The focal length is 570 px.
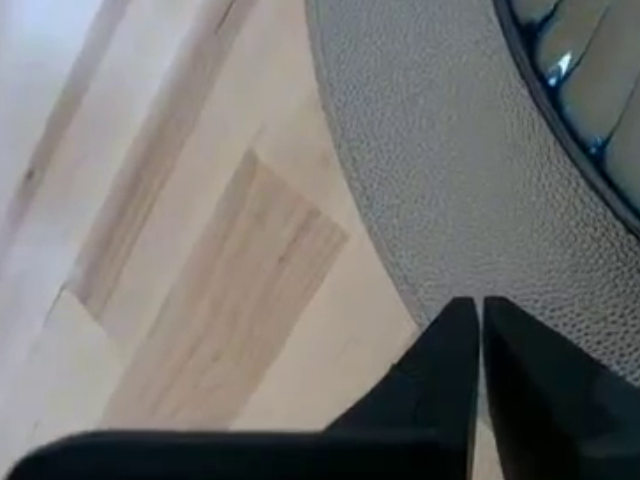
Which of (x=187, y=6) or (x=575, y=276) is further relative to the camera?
(x=187, y=6)

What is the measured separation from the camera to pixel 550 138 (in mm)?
120

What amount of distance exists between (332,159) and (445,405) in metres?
0.103

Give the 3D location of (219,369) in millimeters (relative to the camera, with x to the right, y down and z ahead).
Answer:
(-29, 39, 178)

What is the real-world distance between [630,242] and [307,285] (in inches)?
3.35

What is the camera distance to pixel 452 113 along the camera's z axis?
13.4 cm

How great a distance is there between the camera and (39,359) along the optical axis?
0.228 metres

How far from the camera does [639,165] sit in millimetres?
108

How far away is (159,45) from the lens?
7.78 inches

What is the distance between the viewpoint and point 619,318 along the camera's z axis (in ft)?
0.357

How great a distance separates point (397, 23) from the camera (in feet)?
0.473

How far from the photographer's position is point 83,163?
0.218m

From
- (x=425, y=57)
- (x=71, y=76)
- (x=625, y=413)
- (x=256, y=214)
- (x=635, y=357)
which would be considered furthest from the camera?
(x=71, y=76)

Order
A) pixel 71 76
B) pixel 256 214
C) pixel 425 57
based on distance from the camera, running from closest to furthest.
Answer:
pixel 425 57 < pixel 256 214 < pixel 71 76

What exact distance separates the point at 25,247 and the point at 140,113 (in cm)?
7.5

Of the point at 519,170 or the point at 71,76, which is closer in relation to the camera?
the point at 519,170

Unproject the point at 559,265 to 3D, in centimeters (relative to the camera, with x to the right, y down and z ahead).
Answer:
(5.2, 0.6, 11.7)

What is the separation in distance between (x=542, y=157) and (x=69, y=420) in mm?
185

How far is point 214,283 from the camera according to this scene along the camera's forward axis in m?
0.180

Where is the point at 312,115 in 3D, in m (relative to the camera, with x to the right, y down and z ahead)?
(-0.001, -0.035, 0.162)

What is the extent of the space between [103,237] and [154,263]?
0.027 meters

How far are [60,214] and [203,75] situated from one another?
80 mm

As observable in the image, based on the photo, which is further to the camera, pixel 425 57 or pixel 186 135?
pixel 186 135
